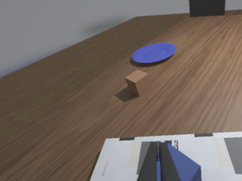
What distance is there between the cube @ (138, 82) and the plate @ (154, 52)? No need to be exact.

231 millimeters

What distance is there between the spot at (86, 146) and the spot at (163, 75)? No need to be exact.

247 millimeters

What distance is there between the spot at (142, 148) and the spot at (57, 172)? No need to be exact.

149 millimeters

What distance is there between the spot at (132, 152) and the spot at (126, 172)? No need to be exact.

27 millimeters

